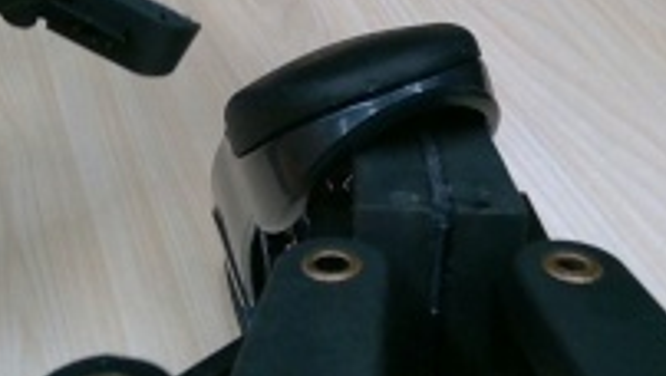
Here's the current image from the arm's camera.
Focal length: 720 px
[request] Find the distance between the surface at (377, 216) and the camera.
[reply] 82 millimeters
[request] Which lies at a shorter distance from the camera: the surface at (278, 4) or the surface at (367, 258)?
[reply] the surface at (367, 258)
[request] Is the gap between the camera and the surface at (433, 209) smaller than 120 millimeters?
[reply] yes
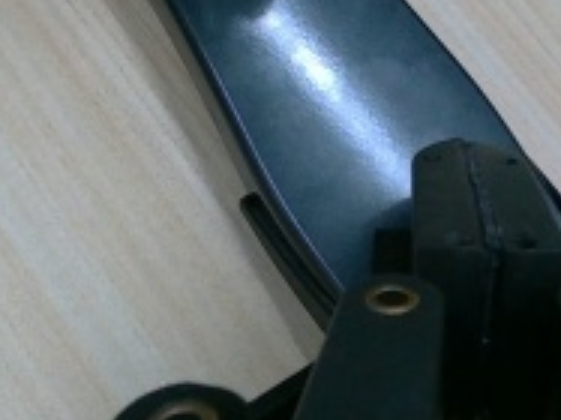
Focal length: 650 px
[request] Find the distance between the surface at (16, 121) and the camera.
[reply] 128 millimeters
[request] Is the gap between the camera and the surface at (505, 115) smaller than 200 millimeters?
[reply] yes
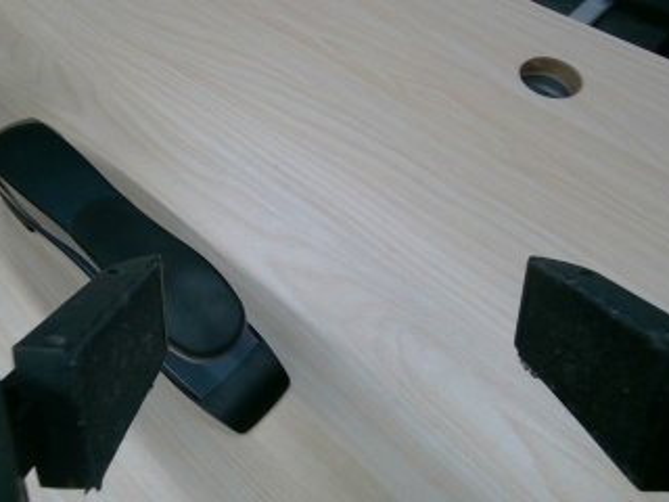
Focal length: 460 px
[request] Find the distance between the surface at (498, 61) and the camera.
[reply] 385 millimeters
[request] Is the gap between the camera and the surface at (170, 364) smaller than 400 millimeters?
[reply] yes
